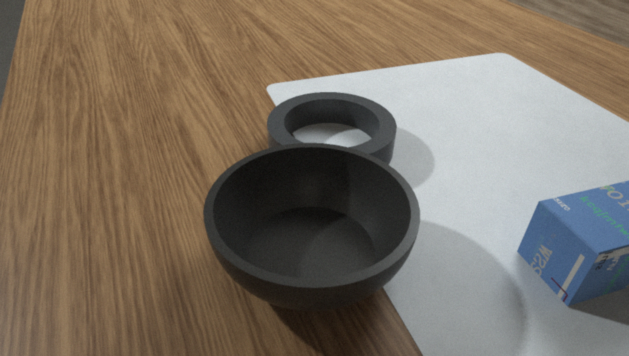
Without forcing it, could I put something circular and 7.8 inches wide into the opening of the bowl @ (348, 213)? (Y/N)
N
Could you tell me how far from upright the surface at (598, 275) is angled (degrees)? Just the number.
0
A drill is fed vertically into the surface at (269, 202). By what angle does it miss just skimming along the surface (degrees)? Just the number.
36
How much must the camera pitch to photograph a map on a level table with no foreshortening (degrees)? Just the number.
52
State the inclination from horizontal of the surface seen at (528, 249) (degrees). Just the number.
90
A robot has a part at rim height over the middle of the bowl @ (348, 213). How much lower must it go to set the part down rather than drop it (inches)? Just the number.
1.5
